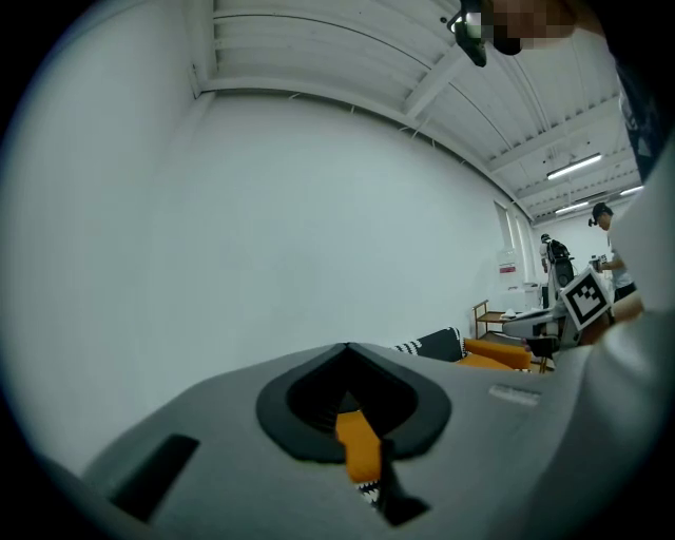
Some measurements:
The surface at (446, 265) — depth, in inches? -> About 48.5 in.
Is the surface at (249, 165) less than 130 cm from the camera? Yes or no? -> Yes.
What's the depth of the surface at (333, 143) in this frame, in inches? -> About 40.0 in.
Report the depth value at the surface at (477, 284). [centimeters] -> About 138.7 cm.
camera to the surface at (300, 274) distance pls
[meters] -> About 0.832 m.
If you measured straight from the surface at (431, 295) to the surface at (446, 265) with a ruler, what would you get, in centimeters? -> About 33.6 cm.
